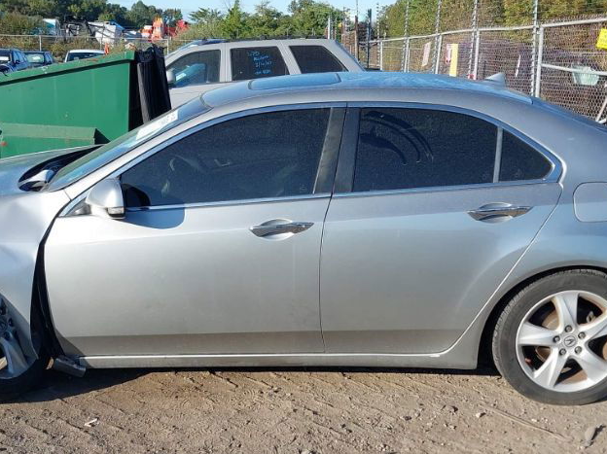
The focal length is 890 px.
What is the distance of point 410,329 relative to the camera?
4319 millimetres

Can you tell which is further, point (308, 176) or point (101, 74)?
point (101, 74)

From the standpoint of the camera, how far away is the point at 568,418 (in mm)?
4284

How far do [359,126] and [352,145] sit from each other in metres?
0.10

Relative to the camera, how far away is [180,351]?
14.3 feet

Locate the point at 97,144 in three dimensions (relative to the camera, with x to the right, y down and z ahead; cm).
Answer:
(-163, -65, 705)

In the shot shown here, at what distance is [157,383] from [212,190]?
1130 mm

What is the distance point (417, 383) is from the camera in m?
4.69

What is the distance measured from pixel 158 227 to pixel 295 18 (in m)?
32.5

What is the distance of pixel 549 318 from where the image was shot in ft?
14.3

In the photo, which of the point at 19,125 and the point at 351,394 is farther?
the point at 19,125

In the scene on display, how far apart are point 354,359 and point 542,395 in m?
0.94

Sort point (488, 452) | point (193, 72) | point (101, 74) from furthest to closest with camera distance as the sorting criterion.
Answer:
point (193, 72) > point (101, 74) > point (488, 452)

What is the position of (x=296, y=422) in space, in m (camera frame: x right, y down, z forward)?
(-0.03, 0.94, 4.23)

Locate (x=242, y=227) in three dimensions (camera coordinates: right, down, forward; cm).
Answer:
(-29, 1, 421)

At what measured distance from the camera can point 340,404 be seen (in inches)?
174

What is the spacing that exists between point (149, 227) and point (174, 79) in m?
8.42

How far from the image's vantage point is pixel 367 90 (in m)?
4.48

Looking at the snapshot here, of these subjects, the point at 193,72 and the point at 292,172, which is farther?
the point at 193,72

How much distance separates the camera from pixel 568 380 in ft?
14.3

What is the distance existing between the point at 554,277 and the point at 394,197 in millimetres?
860

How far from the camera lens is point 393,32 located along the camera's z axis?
32898mm

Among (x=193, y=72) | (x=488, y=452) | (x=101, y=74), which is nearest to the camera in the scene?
(x=488, y=452)
